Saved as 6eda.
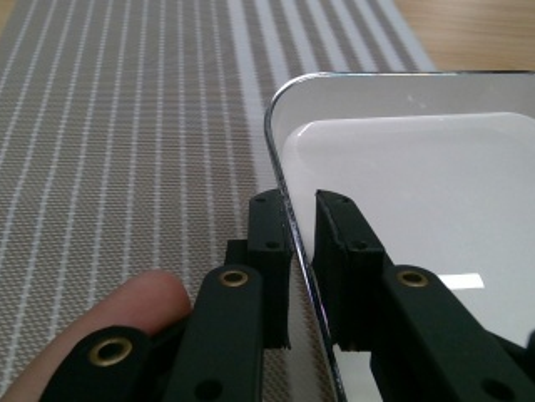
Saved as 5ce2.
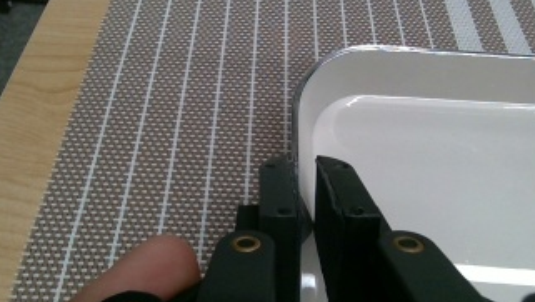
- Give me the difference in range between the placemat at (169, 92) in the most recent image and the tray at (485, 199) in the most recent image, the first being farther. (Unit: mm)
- 30 millimetres more distance.
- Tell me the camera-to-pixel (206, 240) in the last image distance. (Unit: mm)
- Around 110 millimetres.
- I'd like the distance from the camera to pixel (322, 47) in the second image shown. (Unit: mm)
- The camera is 153 millimetres from pixel (322, 47) in the second image shown.
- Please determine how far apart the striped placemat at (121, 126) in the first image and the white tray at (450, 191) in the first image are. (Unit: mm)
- They're about 176 millimetres apart.
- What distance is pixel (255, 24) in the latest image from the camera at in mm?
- 157 millimetres, roughly.
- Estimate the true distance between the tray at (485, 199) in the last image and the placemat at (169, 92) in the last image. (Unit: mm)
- I'd say 112 millimetres.
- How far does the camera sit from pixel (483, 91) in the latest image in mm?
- I'd say 130 millimetres.
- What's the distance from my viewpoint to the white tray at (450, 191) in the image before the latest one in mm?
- About 173 millimetres from the camera.
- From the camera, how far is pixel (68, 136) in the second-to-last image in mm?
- It's roughly 194 millimetres from the lens.
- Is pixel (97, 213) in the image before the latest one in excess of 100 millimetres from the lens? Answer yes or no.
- yes
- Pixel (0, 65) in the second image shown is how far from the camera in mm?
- Close to 938 millimetres.
